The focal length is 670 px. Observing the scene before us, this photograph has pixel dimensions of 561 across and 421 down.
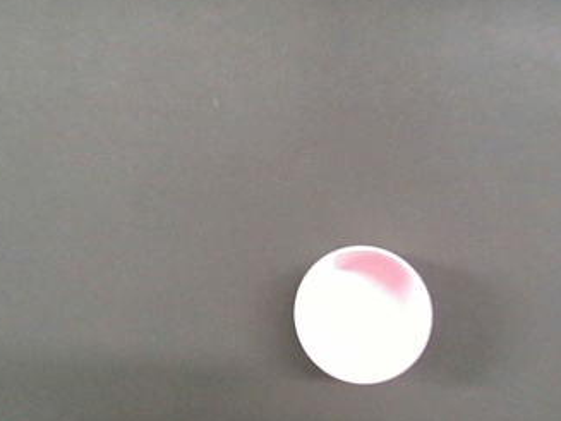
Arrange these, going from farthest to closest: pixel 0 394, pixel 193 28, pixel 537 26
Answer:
pixel 0 394 → pixel 193 28 → pixel 537 26

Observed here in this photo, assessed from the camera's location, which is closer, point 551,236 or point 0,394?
point 551,236

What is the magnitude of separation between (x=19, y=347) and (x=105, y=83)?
0.199 meters

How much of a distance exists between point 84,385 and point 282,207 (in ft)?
0.631

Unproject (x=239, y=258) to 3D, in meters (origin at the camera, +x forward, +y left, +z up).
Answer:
(0.460, 0.028, -0.033)

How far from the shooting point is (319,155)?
449 mm

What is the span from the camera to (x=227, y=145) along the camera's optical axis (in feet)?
1.508

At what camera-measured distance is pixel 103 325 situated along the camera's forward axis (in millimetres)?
478

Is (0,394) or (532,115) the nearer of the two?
(532,115)

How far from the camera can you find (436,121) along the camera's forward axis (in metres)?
0.435

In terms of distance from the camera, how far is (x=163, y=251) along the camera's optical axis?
46.9cm

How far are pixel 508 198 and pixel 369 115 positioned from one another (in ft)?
0.350

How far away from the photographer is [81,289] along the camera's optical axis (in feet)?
1.577

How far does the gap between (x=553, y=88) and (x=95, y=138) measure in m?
0.312

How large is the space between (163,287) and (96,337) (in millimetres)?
62

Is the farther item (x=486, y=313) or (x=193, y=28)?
(x=193, y=28)

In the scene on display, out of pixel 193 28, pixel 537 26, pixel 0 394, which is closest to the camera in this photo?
pixel 537 26

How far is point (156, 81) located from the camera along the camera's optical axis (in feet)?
1.533

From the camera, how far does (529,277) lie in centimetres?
42.6

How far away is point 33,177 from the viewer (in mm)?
485

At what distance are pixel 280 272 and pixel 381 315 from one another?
75 millimetres

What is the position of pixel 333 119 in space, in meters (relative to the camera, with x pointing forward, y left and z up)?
(0.446, -0.036, 0.061)

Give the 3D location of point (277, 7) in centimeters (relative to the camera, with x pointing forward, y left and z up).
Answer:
(45.1, 0.2, 13.5)
